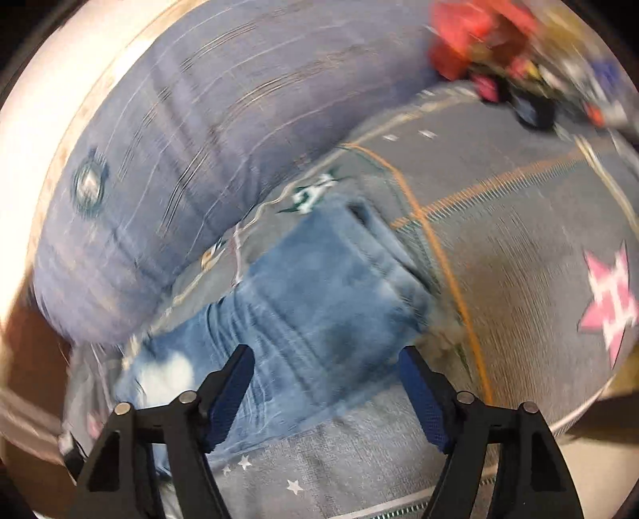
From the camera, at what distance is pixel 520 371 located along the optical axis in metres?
0.113

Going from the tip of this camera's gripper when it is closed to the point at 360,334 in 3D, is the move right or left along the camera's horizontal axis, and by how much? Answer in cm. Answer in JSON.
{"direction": "right", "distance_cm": 2.6}

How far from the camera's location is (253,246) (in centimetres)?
31.1

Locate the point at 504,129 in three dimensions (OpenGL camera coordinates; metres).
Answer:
(0.206, 0.172, -0.182)

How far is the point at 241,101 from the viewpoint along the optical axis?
31.3 cm

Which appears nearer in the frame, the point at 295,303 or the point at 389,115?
the point at 295,303

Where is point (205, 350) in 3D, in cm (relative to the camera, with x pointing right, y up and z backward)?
(-13.0, -7.7, -24.2)

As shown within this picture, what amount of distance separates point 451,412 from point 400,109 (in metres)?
0.406

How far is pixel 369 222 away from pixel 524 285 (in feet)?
0.430

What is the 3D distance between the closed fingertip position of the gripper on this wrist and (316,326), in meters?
0.067

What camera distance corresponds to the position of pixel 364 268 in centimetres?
18.8

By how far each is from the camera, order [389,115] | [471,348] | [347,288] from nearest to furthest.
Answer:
[471,348], [347,288], [389,115]

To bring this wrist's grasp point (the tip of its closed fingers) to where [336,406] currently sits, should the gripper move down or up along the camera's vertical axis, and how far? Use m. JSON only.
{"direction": "down", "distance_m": 0.054}

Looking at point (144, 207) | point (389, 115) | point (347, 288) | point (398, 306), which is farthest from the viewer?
point (144, 207)

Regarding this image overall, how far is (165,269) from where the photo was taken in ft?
1.494

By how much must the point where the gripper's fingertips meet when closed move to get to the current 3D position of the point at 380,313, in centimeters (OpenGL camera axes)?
(4.0, 1.3, -4.2)

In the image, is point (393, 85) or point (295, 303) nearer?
point (295, 303)

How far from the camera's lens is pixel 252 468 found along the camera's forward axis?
172 millimetres

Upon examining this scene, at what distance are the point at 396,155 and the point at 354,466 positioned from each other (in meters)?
0.304

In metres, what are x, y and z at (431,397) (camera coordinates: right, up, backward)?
(0.038, -0.041, -0.074)

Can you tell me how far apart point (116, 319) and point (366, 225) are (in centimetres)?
67.8

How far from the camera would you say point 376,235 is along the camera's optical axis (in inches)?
7.27

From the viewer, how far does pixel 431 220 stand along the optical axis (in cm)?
18.6

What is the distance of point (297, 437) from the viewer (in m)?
0.164

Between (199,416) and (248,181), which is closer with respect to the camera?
(199,416)

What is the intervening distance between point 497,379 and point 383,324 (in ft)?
0.295

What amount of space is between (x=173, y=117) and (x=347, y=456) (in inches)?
20.75
